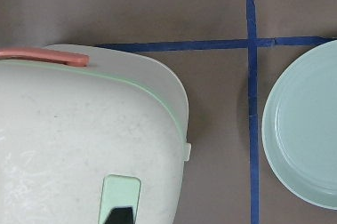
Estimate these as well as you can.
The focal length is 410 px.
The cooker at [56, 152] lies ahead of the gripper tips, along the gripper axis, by 12.4 centimetres.
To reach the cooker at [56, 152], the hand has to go left.
